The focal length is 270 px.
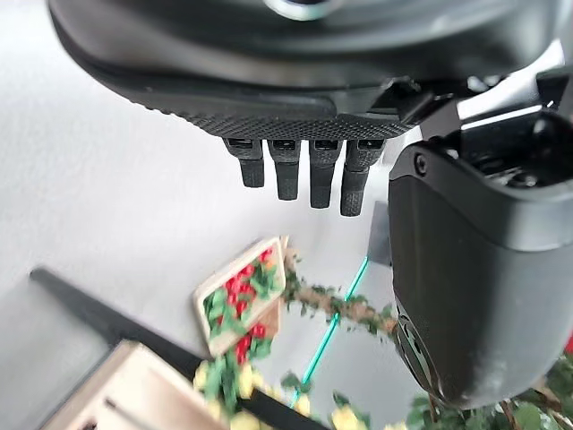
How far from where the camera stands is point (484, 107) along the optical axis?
2.41 inches

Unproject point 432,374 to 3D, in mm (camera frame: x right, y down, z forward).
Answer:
(46, 53, 96)

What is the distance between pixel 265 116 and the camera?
6.9cm

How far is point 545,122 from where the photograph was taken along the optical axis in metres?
0.060

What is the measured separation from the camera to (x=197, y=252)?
87.9 centimetres

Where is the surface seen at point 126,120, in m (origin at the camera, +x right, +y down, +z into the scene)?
(-0.391, -0.230, 0.603)

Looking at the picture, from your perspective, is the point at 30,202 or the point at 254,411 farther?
the point at 30,202

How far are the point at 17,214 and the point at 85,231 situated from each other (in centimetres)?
11.8

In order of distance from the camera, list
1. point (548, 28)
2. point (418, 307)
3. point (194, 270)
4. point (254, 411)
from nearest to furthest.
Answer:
point (548, 28), point (418, 307), point (254, 411), point (194, 270)

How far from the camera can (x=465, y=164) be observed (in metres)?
0.061

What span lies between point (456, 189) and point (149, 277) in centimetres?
83.8

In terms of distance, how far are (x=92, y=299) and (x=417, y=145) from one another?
0.525 metres

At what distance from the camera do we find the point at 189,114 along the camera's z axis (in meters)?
0.069

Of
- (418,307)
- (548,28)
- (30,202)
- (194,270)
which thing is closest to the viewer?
(548,28)

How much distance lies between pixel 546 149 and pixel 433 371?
0.076 m

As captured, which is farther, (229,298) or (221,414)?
(229,298)

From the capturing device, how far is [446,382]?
8.8 centimetres

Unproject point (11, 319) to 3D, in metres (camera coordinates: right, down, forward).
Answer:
(-0.548, 0.179, 0.498)

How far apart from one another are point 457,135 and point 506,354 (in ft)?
0.181

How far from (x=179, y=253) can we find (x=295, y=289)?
63.6cm

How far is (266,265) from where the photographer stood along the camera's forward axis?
1.124 meters

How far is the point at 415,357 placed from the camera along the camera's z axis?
0.106 metres

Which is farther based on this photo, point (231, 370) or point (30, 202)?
point (30, 202)
